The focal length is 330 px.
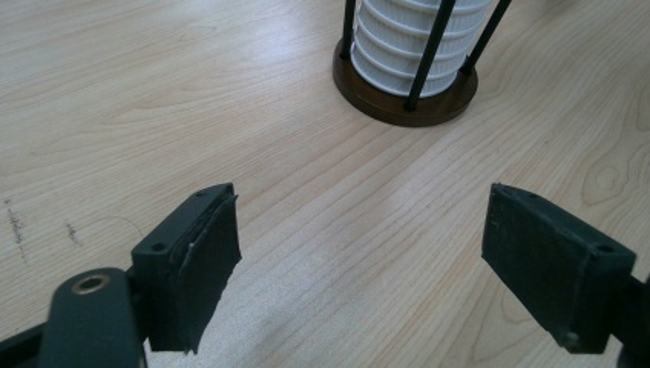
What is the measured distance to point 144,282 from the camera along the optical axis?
62 mm

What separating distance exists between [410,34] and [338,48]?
7.1 cm

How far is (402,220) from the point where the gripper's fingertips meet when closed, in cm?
8.1

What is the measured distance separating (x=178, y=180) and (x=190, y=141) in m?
0.028

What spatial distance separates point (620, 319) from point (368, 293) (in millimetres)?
107

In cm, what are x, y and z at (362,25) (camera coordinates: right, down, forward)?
(2.4, -9.9, 20.7)

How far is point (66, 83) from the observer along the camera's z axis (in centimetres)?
21.7

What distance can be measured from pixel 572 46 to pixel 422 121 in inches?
7.65

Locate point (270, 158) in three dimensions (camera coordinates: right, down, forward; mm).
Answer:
(-32, -14, 199)

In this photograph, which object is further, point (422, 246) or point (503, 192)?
point (422, 246)

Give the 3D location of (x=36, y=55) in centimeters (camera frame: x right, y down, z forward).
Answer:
(-20.0, -8.8, 22.9)

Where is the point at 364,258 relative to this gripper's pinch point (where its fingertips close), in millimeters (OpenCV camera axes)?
(10, 32, 58)

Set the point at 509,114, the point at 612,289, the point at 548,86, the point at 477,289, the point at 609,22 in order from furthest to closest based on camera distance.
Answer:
the point at 609,22
the point at 548,86
the point at 509,114
the point at 477,289
the point at 612,289

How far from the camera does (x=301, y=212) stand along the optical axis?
0.181 meters

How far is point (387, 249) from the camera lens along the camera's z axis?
174 millimetres

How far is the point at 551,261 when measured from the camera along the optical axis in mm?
72

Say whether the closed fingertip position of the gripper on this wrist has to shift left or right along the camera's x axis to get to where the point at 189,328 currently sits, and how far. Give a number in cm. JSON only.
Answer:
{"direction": "left", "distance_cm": 3.8}

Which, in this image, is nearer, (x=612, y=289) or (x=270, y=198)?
(x=612, y=289)

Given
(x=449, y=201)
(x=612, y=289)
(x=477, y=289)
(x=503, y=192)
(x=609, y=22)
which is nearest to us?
(x=612, y=289)

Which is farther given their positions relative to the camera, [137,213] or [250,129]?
[250,129]

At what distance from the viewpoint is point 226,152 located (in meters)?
0.198

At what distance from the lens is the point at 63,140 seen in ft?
0.631

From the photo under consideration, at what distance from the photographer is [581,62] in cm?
28.4

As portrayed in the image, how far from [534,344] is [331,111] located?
17.1cm

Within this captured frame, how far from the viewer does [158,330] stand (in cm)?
6.5

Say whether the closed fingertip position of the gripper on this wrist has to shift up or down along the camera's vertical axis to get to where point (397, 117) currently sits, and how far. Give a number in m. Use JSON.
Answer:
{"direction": "up", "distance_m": 0.050}

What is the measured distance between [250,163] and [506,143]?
0.558 feet
